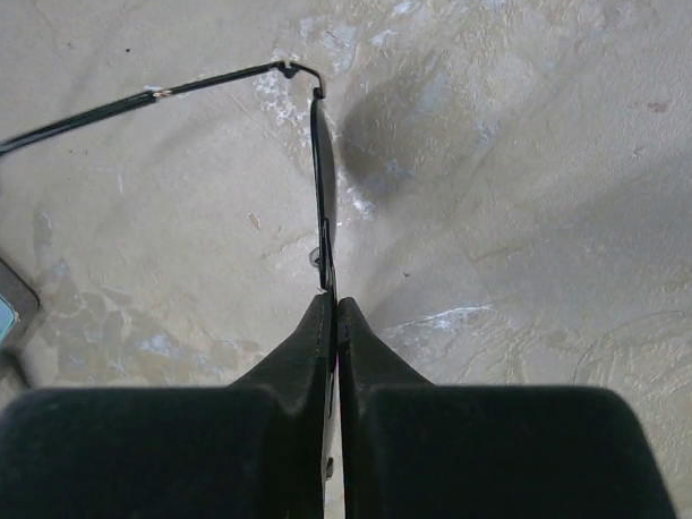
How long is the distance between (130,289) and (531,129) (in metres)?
0.213

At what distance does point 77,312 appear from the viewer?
0.862ft

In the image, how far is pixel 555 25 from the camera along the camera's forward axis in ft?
0.477

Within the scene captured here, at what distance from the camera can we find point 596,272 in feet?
0.554

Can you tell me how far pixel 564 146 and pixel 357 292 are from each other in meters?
0.102

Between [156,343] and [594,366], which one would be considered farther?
[156,343]

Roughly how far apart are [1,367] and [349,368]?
32.8 centimetres

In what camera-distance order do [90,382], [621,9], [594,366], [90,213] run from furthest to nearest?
[90,382] → [90,213] → [594,366] → [621,9]

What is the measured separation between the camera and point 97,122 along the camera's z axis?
8.29 inches

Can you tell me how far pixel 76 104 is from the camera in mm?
211

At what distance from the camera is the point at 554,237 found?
16.9cm

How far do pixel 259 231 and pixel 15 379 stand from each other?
0.235 meters

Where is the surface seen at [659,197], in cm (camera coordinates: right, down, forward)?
(11.0, -2.2, 15.4)

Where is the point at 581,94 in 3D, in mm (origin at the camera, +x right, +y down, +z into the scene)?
(80, -56, 150)

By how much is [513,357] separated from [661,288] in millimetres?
62

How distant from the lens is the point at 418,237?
185 mm

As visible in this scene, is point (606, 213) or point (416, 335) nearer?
point (606, 213)

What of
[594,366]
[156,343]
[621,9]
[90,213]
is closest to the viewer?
[621,9]

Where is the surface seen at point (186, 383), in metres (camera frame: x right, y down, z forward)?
(-0.093, 0.072, 0.258)

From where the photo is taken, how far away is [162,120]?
200mm

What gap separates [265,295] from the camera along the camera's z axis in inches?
8.58

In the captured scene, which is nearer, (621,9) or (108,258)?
(621,9)

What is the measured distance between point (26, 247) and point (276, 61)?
19.0 cm
